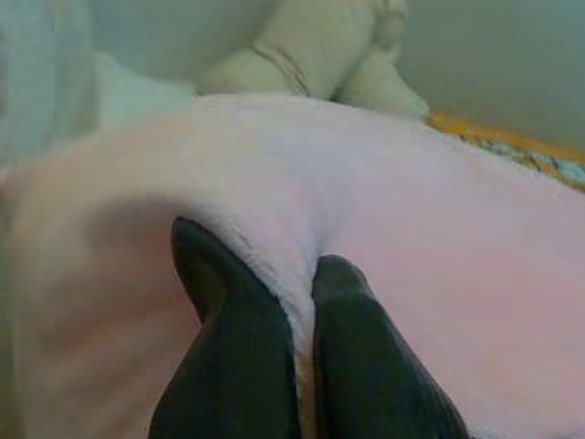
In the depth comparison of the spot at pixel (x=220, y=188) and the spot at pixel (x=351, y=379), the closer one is the spot at pixel (x=351, y=379).
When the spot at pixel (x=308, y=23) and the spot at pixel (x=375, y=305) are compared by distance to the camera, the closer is the spot at pixel (x=375, y=305).
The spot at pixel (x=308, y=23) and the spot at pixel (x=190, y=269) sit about 103.8 centimetres from each other.
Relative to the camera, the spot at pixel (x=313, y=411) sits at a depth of 6.8 centimetres.
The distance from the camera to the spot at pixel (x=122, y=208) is 11.2 centimetres.
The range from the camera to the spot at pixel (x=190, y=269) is 8.6 centimetres.
